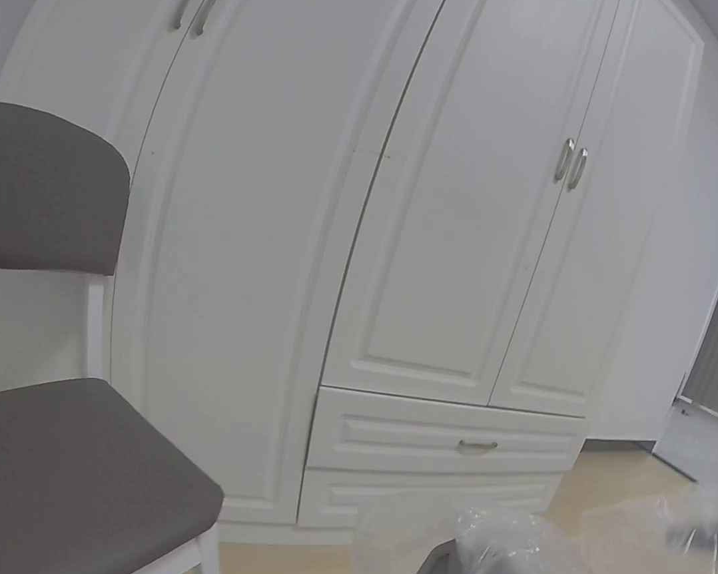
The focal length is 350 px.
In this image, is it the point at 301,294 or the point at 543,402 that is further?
the point at 543,402

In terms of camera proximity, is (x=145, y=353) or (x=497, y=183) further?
(x=497, y=183)

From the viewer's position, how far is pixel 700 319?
1596 millimetres

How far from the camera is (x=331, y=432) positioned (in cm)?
67.4

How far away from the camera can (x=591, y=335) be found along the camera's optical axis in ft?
2.529

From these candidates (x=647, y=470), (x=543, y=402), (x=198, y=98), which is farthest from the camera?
(x=647, y=470)

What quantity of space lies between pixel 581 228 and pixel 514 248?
0.200m

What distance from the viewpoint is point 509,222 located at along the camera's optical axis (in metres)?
0.688

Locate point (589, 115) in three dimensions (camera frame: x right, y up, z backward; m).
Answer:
(0.500, 0.438, -0.676)

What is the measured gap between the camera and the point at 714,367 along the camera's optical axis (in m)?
3.925

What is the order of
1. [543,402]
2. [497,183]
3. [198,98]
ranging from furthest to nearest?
[543,402], [497,183], [198,98]

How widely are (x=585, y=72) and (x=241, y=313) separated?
902 mm

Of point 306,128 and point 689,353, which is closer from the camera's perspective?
point 306,128

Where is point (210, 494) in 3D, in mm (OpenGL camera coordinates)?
(-171, -204, -324)

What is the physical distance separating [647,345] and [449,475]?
1660 mm

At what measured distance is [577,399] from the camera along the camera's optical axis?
79.4cm

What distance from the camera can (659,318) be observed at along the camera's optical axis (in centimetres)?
151.4

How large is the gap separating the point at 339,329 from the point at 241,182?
12.13 inches

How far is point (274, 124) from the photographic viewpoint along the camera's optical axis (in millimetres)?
595

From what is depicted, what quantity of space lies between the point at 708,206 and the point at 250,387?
2.561 meters

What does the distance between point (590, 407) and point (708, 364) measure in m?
6.491

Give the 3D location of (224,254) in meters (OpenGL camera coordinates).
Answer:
(-0.230, 0.060, -0.612)

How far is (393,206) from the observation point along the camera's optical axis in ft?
2.121
